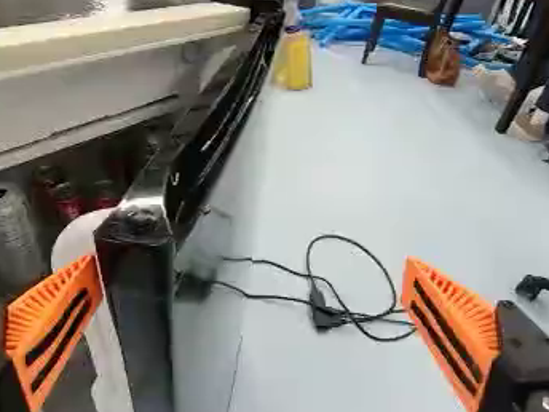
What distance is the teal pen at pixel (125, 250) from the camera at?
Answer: I can't answer that: there isn't a teal pen in the photo.
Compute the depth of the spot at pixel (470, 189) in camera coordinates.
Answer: I'd say 1.75 m.
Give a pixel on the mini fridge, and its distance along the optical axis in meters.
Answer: (29, 7), 0.39 m
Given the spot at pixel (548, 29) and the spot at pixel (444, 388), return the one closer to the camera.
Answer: Should be the spot at pixel (444, 388).
